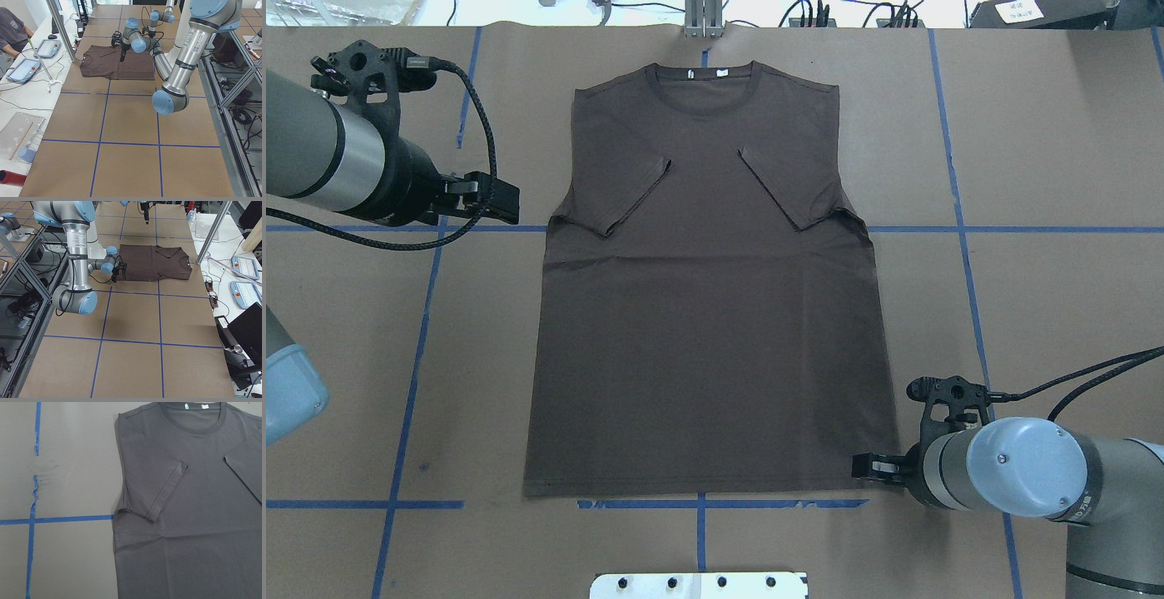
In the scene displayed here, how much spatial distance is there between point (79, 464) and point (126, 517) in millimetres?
160

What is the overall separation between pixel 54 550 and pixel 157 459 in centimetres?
30.6

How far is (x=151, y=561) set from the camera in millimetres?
398

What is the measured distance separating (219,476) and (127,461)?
23.4cm

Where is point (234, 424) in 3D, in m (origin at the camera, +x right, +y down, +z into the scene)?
(0.288, -0.215, 0.530)

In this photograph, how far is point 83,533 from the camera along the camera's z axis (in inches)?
15.45

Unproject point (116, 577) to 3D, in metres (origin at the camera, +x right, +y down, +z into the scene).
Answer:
(-0.029, 0.151, 0.381)

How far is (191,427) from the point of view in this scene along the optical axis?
505 mm

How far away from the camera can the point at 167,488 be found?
0.446 meters

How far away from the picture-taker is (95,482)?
42.4 centimetres

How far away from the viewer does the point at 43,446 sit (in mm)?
427

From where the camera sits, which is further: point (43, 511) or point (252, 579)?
point (252, 579)

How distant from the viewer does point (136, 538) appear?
406 millimetres

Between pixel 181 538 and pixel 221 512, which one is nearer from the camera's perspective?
pixel 181 538

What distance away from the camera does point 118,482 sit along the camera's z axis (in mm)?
434

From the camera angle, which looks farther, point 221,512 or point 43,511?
point 221,512

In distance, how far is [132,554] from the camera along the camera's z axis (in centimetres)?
39.6

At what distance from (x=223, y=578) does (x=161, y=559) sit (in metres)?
0.143

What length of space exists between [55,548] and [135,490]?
0.206 metres

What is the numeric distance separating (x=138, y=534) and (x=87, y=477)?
0.553 ft

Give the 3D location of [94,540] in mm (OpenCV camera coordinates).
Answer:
(-75, 81, 392)
